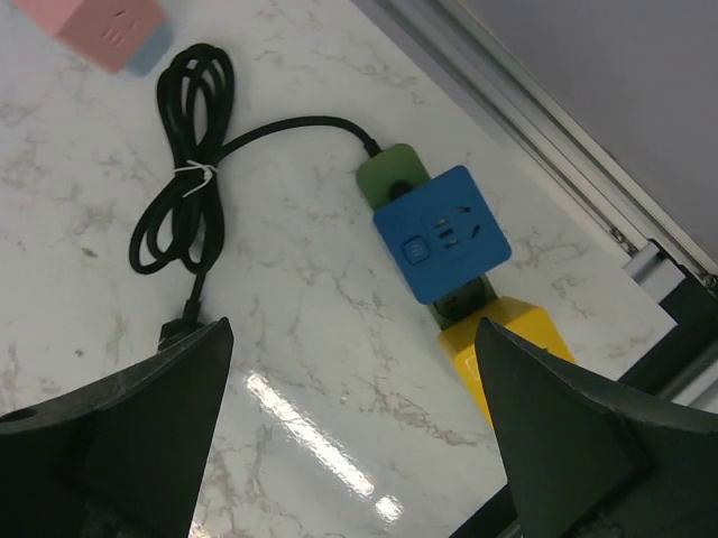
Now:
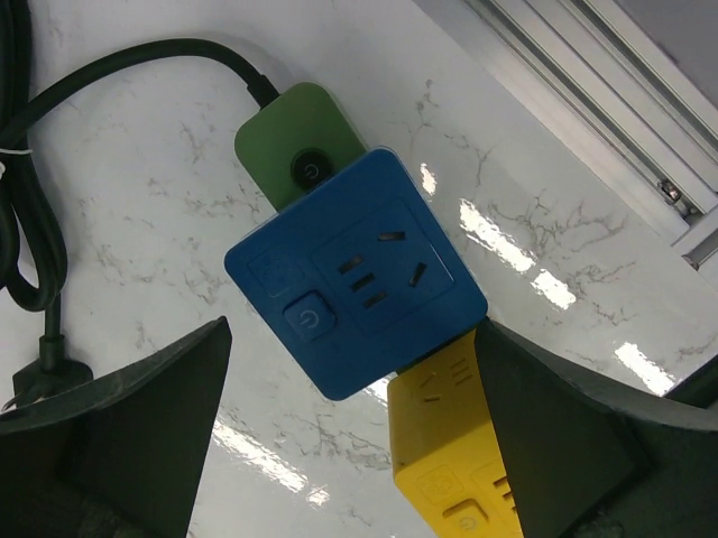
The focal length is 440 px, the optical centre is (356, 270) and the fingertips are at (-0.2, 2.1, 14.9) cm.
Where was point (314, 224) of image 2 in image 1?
[423, 200]
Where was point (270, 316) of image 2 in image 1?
[394, 249]
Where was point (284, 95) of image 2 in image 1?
[388, 149]
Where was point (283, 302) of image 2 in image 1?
[402, 240]
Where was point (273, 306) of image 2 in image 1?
[396, 243]
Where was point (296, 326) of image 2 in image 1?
[408, 254]
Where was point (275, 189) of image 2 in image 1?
[377, 201]
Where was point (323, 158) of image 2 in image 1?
[407, 186]
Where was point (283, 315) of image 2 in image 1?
[401, 248]
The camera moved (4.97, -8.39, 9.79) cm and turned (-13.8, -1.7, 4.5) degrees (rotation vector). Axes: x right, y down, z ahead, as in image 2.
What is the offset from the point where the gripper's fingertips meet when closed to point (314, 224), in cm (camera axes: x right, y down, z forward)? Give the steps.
In image 1: (423, 200)
Lens distortion: small
Corrected for the turn = (423, 200) rotated by (13.8, 1.7, -4.5) degrees = (431, 78)
Parallax in y = 78 - 224 = -146 px
Pixels from centre = 78 - 270 = -192 px
Depth = (focal length * move down - pixels from centre * move ahead) / parallax = (440 * (-8.39) - (-192) * 9.79) / (-146) = (-3691.6 - (-1879.68)) / (-146) = -1811.92 / (-146) = 12.4 cm
Right of the camera = (x - centre x) * depth / focal length = (314 - 356) * 12.4 / 440 = -1.2 cm
Down from the camera = (y - centre y) * depth / focal length = (224 - 270) * 12.4 / 440 = -1.3 cm
From the fingertips = (right, down, depth) - fingertips = (-1.2, -1.3, 12.4) - (-0.2, 2.1, 14.9) = (-1.0, -3.4, -2.5) cm
Would closing now pinch that exact spot? no
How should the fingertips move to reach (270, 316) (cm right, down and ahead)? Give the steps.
In image 1: (394, 249)
Lens distortion: small
Corrected for the turn = (394, 249) rotated by (13.8, 1.7, -4.5) degrees = (403, 136)
Parallax in y = 136 - 316 = -180 px
Pixels from centre = 136 - 270 = -134 px
Depth = (focal length * move down - pixels from centre * move ahead) / parallax = (440 * (-8.39) - (-134) * 9.79) / (-180) = (-3691.6 - (-1311.86)) / (-180) = -2379.74 / (-180) = 13.2 cm
Right of the camera = (x - centre x) * depth / focal length = (270 - 356) * 13.2 / 440 = -2.6 cm
Down from the camera = (y - centre y) * depth / focal length = (316 - 270) * 13.2 / 440 = 1.4 cm
From the fingertips = (right, down, depth) - fingertips = (-2.6, 1.4, 13.2) - (-0.2, 2.1, 14.9) = (-2.4, -0.7, -1.7) cm
Would closing now pinch that exact spot? maybe
